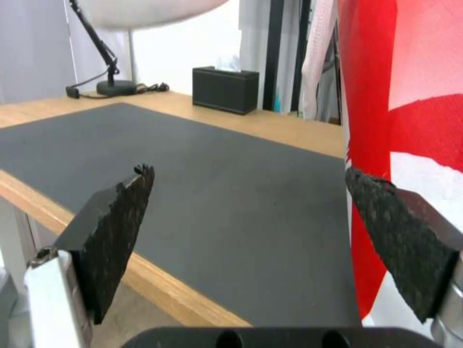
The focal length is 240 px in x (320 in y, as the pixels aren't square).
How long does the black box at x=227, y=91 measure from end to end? About 8.8 inches, I think.
